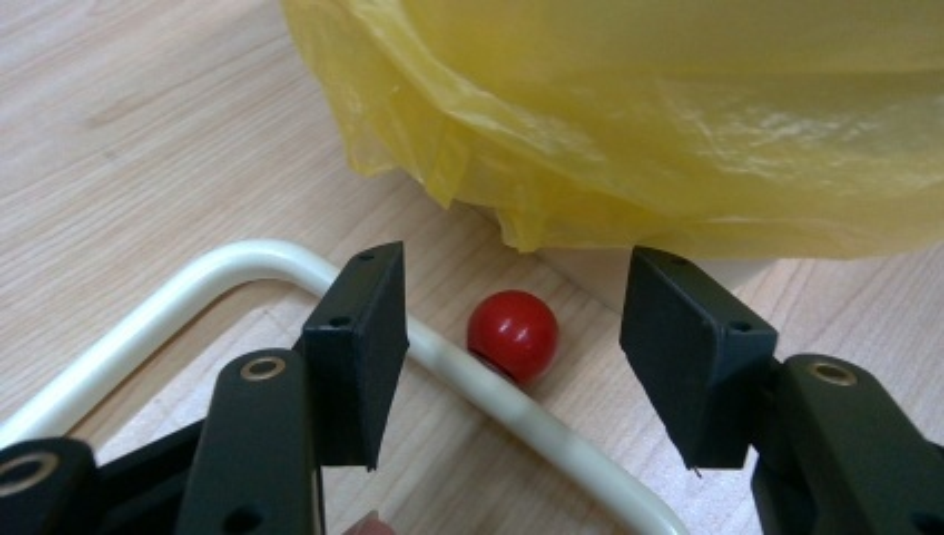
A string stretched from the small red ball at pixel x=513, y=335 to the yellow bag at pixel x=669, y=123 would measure 71 millimeters.
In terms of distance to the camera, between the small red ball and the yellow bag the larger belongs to the small red ball.
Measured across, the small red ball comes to 24 millimeters.
